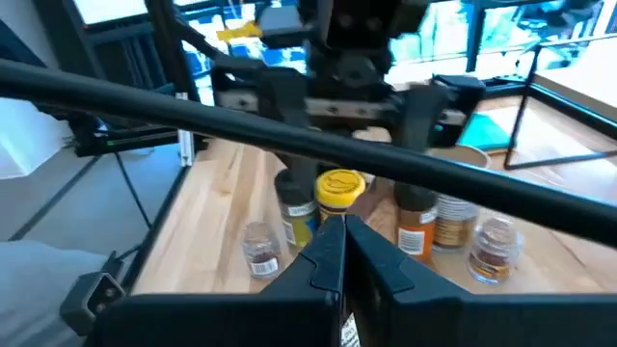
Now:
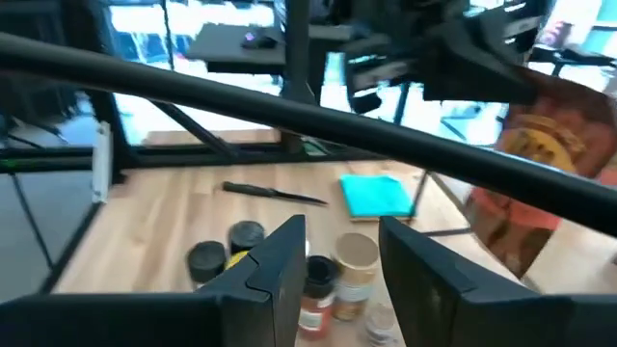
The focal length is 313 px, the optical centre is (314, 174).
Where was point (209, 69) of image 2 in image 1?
[270, 44]
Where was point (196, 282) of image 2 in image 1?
[284, 205]
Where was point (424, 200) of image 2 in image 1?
[523, 131]
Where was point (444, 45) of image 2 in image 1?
moved
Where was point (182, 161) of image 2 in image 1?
hidden
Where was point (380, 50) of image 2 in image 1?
moved
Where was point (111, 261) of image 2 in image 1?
[202, 211]
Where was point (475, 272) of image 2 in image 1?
on the gripper
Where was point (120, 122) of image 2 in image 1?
[196, 92]
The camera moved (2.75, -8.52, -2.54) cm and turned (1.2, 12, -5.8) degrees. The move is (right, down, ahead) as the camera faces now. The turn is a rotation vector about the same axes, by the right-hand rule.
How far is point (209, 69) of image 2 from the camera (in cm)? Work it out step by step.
In image 1: (270, 44)
Lens distortion: small
With the camera's turn undone = (270, 44) rotated by (-1.2, -12, 5.8) degrees = (215, 38)
Parallax in y = 38 - 69 = -31 px
Pixels from centre = 38 - 174 = -136 px
Depth = (focal length * move down - pixels from centre * move ahead) / parallax = (313 * (-8.52) - (-136) * (-2.54)) / (-31) = (-2666.76 - 345.44) / (-31) = -3012.2 / (-31) = 97.2 cm
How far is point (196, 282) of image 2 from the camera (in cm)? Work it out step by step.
In image 1: (284, 205)
Lens distortion: small
With the camera's turn undone = (284, 205) rotated by (-1.2, -12, 5.8) degrees = (212, 206)
Parallax in y = 206 - 282 = -76 px
Pixels from centre = 206 - 174 = 32 px
Depth = (focal length * move down - pixels from centre * move ahead) / parallax = (313 * (-8.52) - 32 * (-2.54)) / (-76) = (-2666.76 - (-81.28)) / (-76) = -2585.48 / (-76) = 34.0 cm
